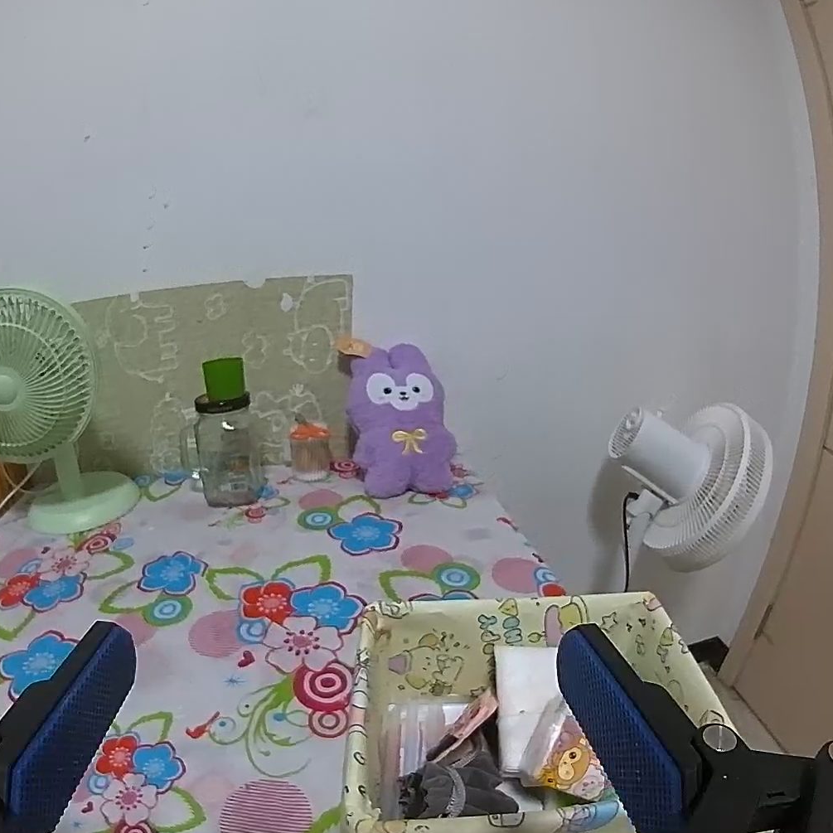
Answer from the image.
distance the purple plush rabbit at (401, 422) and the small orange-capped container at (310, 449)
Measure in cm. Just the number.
13.2
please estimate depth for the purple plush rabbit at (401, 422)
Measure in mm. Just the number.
659
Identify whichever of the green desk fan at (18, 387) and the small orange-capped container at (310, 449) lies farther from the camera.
small orange-capped container
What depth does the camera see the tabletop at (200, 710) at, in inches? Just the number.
13.6
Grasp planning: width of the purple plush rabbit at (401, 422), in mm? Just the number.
127
